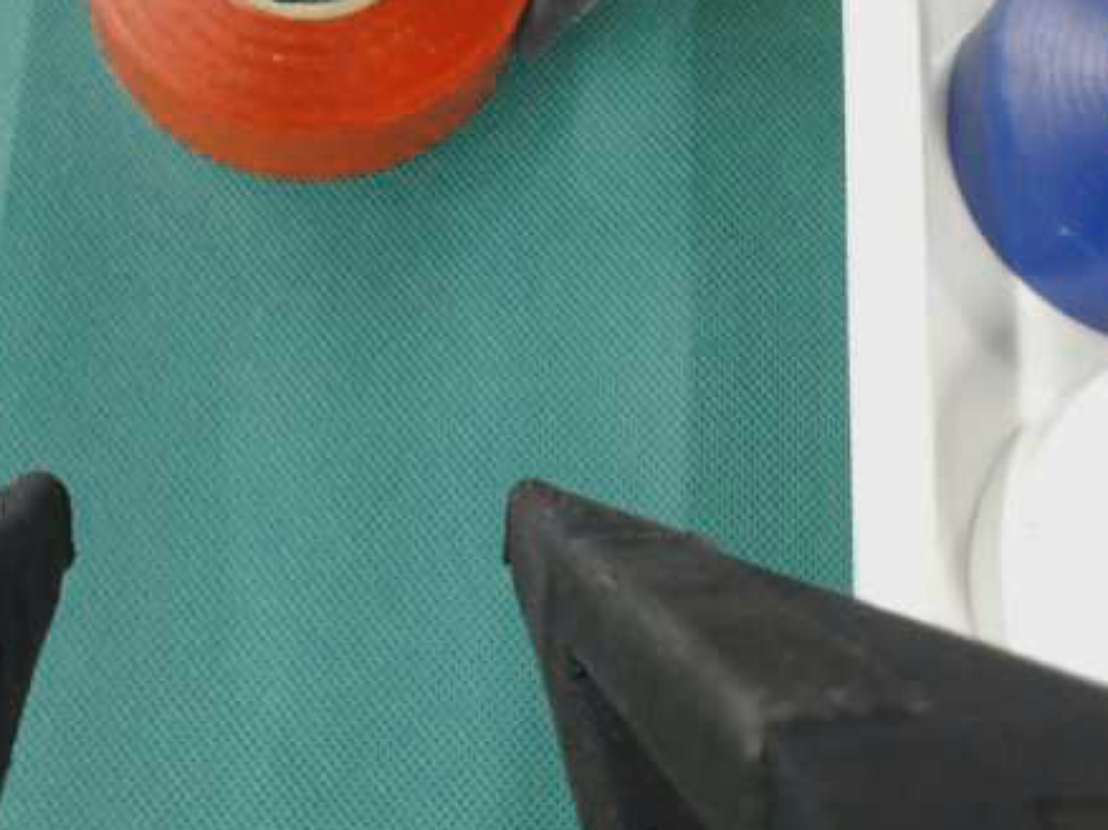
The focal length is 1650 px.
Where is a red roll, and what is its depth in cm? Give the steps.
Location: (352, 84)
Edge pixels: (92, 5), (524, 5)
Size in the image = 524 - 92 = 432 px
Real size ~ 6.5 cm
Distance = focal length * real size / size in the image = 1650 * 6.5 / 432 = 24.8 cm
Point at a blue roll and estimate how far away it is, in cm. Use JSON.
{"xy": [1046, 120], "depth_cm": 25.5}
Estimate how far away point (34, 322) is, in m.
0.26
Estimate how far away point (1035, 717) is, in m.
0.09
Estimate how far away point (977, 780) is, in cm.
8.2
